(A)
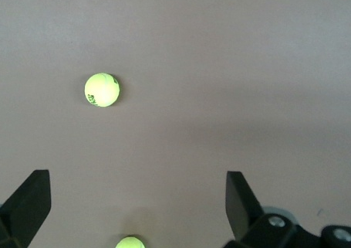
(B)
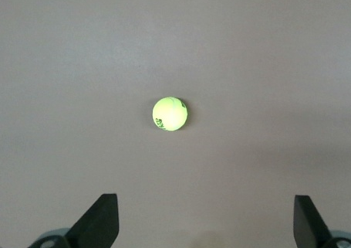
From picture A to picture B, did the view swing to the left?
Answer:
Yes.
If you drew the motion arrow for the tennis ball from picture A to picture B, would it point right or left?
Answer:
Right.
